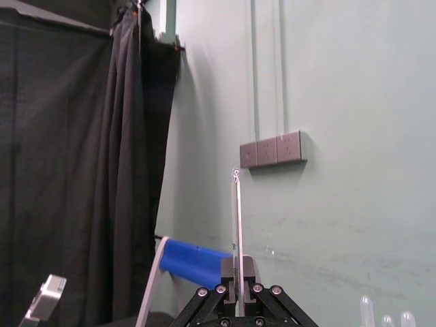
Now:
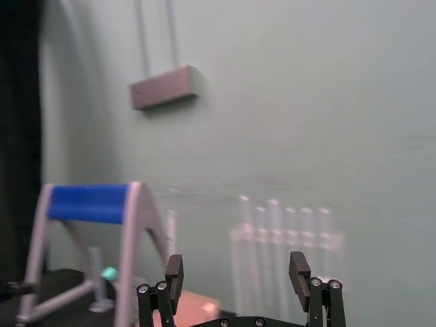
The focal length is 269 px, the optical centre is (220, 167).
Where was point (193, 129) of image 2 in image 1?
[300, 193]
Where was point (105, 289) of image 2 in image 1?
out of view
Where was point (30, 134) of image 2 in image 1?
[153, 181]
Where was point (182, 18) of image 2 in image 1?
[296, 86]
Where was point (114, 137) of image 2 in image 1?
[220, 191]
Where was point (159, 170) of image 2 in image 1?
[260, 230]
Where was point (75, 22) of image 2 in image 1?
[200, 90]
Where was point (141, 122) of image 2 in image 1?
[247, 180]
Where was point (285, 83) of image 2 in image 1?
[413, 155]
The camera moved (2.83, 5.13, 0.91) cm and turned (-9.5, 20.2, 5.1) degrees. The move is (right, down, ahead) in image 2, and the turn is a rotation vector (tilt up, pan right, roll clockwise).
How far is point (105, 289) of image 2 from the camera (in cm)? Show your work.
Same point in image 1: out of view, so can't triangulate
Estimated depth ≈ 58.9 cm
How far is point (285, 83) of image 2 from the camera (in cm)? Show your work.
Same point in image 1: (413, 155)
Lens distortion: small
Without the rotation = (413, 155) rotated by (9.5, -20.2, -5.1) degrees = (294, 104)
Disparity in y = 104 − 83 = 21 px
Pixels from centre = 104 − 167 = -63 px
Depth = (focal length × move down − pixels from centre × move ahead) / disparity = (269 × 5.13 − (-63) × 0.91) / 21 = (1379.97 − (-57.33)) / 21 = 1437.3 / 21 = 68.4 cm
